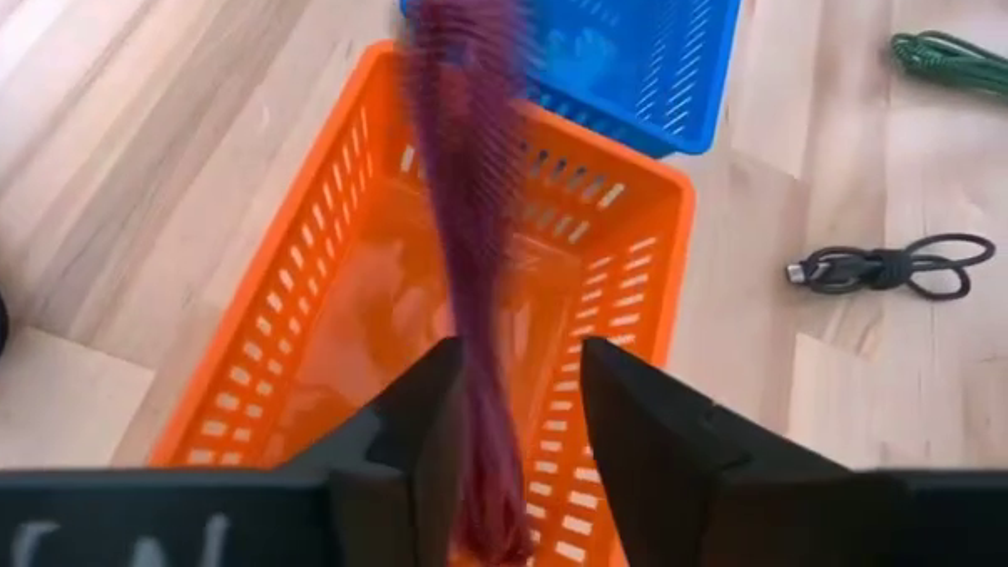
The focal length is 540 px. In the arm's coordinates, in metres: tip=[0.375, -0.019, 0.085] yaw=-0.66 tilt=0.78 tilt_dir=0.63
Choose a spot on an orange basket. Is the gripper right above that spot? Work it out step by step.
Orange basket: at (336, 315)
Spot straight below the gripper: (440, 419)
Gap right in the picture ≈ -0.039 m
Gap up in the picture ≈ 0.033 m
Picture right, in the arm's axes = (cos(yaw), sin(yaw)) = (cos(-0.66), sin(-0.66)) = (0.790, -0.613)
Picture up, in the arm's axes = (-sin(yaw), cos(yaw)) = (0.613, 0.790)
Move = gap right × picture right + gap up × picture up = -0.039 × (0.790, -0.613) + 0.033 × (0.613, 0.790) = (-0.011, 0.050) m
Goal = tip + move = (0.375, -0.019) + (-0.011, 0.050) = (0.364, 0.031) m
Length of the move = √((-0.011)² + 0.050²) = 0.051 m
Lined up (within 0.02 m)? 0.051 ≥ 0.02, so no
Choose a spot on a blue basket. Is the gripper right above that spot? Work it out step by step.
Blue basket: at (634, 22)
Spot straight below the gripper: (440, 419)
Gap right in the picture ≈ 0.090 m
Gap up in the picture ≈ 0.195 m
Picture right, in the arm's axes = (cos(yaw), sin(yaw)) = (cos(-0.66), sin(-0.66)) = (0.790, -0.613)
Picture up, in the arm's axes = (-sin(yaw), cos(yaw)) = (0.613, 0.790)
Move = gap right × picture right + gap up × picture up = 0.090 × (0.790, -0.613) + 0.195 × (0.613, 0.790) = (0.191, 0.099) m
Goal = tip + move = (0.375, -0.019) + (0.191, 0.099) = (0.566, 0.080) m
Length of the move = √(0.191² + 0.099²) = 0.215 m
Lined up (within 0.02 m)? 0.215 ≥ 0.02, so no
